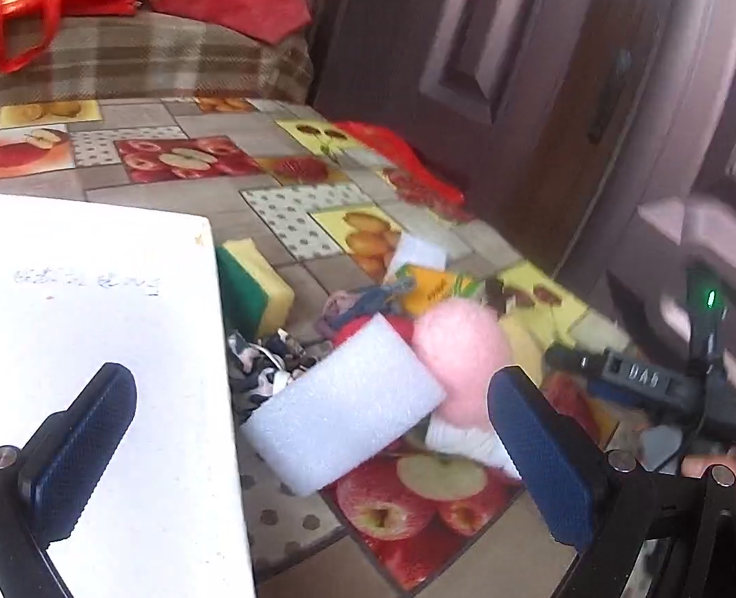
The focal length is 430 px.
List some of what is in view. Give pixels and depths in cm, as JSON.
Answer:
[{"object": "green-and-yellow sponge", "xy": [251, 286], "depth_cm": 26.6}, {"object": "white foam block", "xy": [344, 411], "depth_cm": 19.5}, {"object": "dark door", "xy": [524, 10], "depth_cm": 63.4}, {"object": "white knotted cloth", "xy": [455, 435], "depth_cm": 23.8}, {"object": "pink plush ball", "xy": [462, 355], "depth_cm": 21.1}, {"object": "white tray", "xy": [7, 355], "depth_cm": 18.3}]

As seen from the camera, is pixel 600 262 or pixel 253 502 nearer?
pixel 253 502

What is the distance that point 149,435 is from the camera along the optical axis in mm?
195

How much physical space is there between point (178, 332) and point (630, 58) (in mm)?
626

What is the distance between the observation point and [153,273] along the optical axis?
0.943 ft

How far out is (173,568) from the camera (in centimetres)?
14.8

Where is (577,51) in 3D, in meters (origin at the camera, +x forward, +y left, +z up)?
(0.479, -0.314, 0.338)

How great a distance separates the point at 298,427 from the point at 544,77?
734mm

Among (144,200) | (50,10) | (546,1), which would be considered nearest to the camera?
(144,200)

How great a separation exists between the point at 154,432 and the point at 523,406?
186 mm

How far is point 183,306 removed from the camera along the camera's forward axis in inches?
10.74

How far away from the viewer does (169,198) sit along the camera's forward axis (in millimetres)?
376

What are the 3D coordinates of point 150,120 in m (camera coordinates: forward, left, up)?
(0.501, 0.302, 0.249)

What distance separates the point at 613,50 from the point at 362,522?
61.9 centimetres

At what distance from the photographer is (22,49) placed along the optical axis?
41.7cm

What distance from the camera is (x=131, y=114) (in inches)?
19.54

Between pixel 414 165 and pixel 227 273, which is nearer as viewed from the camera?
pixel 227 273

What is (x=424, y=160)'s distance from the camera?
89.9cm
